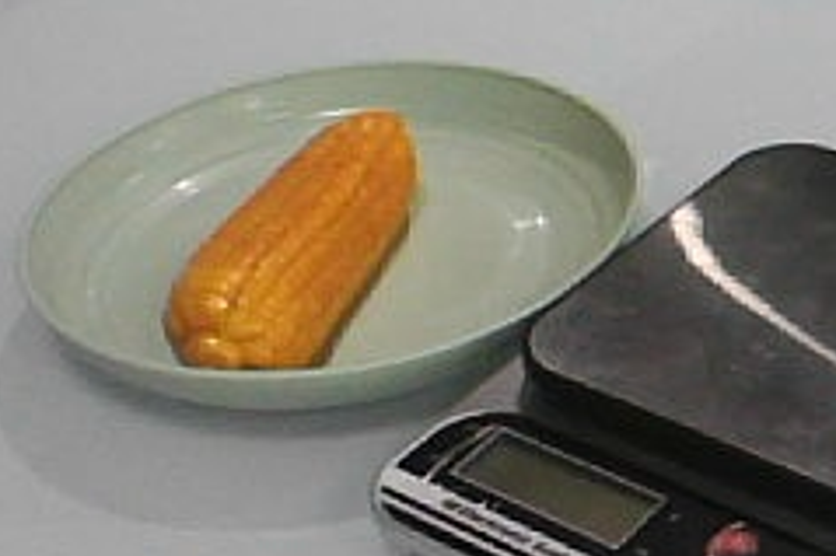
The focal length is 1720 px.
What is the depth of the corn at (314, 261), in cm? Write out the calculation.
Real span ≈ 4.5 cm
Edge pixels: (250, 197), (356, 303)
Apparent span = √((356 − 250)² + (303 − 197)²) = 150 px
Distance = focal length × real span ÷ apparent span = 1720 × 4.5 ÷ 150 = 51.6 cm
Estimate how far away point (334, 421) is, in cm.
50.4
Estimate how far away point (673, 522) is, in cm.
41.9
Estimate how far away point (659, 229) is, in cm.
51.0
